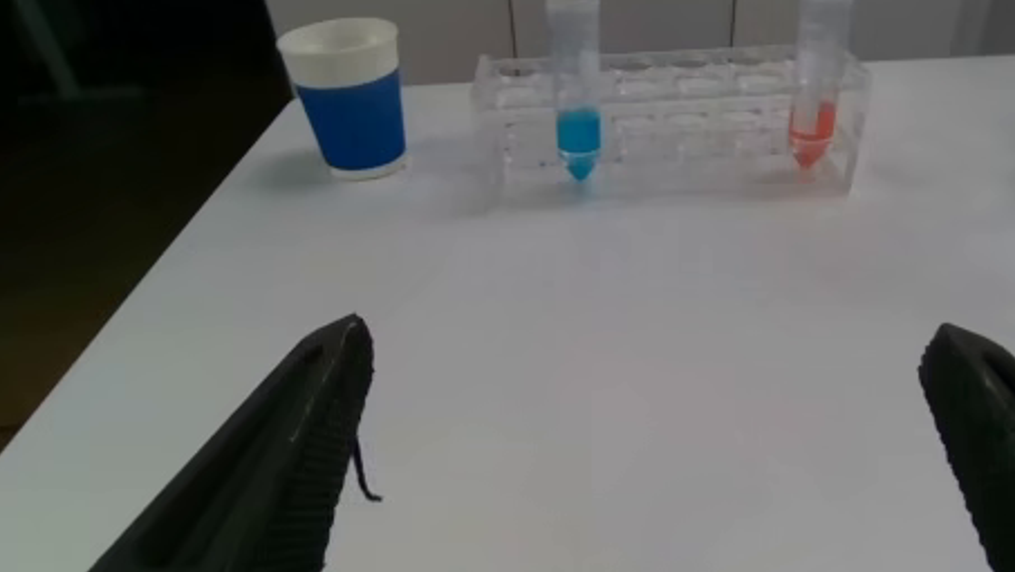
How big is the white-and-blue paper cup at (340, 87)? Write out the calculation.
True size ≈ 10.5 cm
Edges: (335, 21), (348, 178)
Apparent size = √((348 - 335)² + (178 - 21)²) = 158 px
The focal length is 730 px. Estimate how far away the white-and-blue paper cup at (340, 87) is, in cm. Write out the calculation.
Distance = focal length · true size / apparent size = 730 · 10.5 / 158 = 48.5 cm
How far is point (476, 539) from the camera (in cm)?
27.5
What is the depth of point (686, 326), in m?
0.368
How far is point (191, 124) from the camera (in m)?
2.596
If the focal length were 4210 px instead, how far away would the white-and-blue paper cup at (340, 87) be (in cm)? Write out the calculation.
Distance = focal length · true size / apparent size = 4210 · 10.5 / 158 = 279.8 cm
